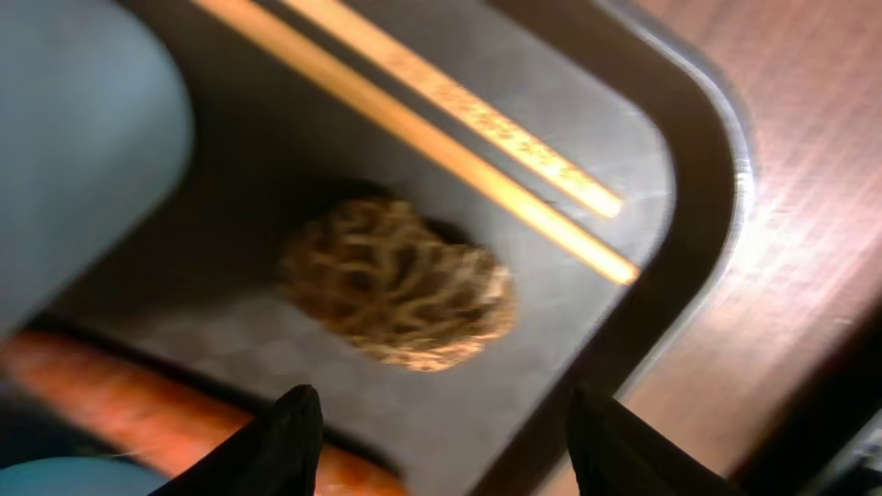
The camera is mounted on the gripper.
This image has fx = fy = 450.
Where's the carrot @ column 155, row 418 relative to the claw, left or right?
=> left
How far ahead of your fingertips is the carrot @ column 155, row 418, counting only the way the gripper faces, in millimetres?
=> 19
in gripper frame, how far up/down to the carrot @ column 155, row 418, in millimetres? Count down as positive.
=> 25
